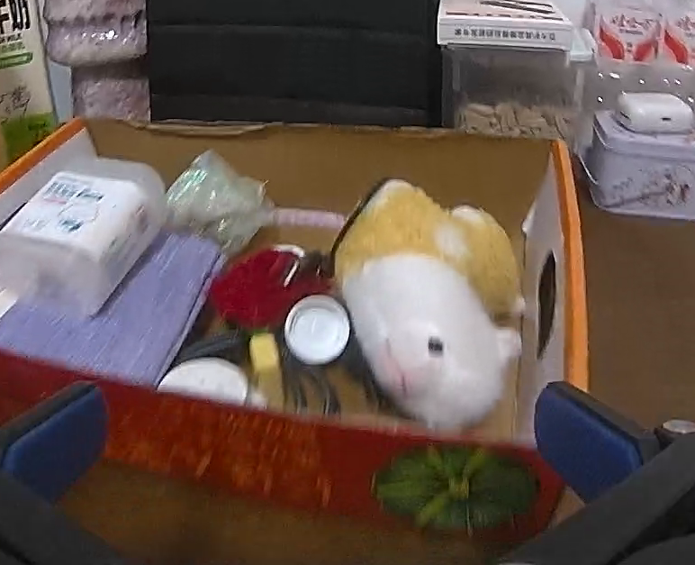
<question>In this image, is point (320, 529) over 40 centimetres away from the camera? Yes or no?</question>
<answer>no</answer>
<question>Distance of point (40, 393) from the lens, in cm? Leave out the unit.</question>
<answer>26</answer>
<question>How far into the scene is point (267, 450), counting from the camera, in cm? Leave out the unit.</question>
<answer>24</answer>
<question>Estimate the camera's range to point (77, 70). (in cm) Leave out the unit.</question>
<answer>59</answer>
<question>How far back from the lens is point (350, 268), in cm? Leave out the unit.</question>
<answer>30</answer>
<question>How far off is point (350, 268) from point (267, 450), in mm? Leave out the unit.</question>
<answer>100</answer>
